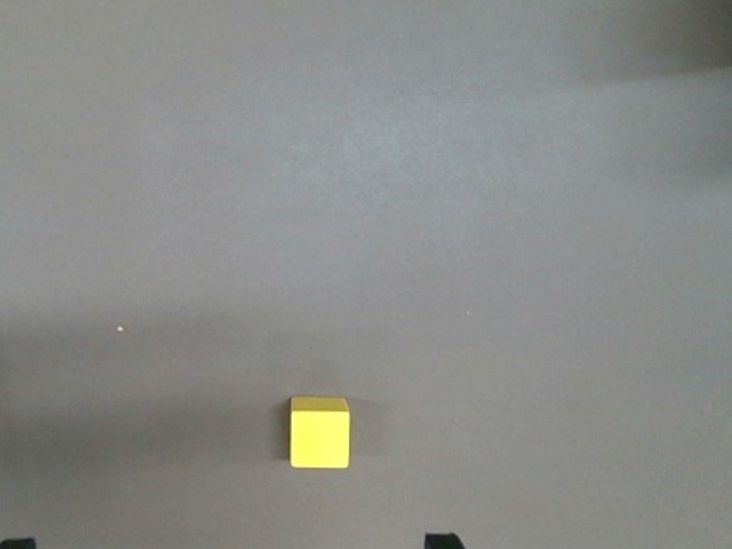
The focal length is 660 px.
Prompt: More than 0.91 inches wide: is that true of the yellow block?
A: No B: Yes
Response: B

Prompt: Checking: how far is the yellow block from my camera right now?
A: 35.0 inches B: 21.8 inches
Response: B

